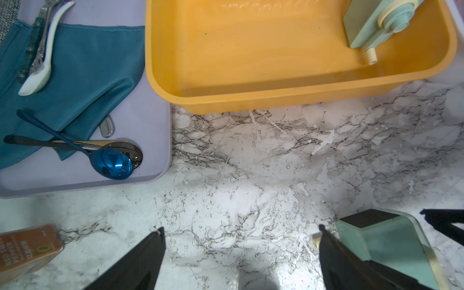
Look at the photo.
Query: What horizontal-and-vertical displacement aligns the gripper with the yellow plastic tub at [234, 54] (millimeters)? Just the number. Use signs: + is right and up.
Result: -4, 95
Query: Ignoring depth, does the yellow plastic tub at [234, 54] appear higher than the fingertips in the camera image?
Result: yes
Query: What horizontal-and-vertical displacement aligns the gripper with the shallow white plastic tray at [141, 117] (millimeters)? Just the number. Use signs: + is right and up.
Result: -147, 15
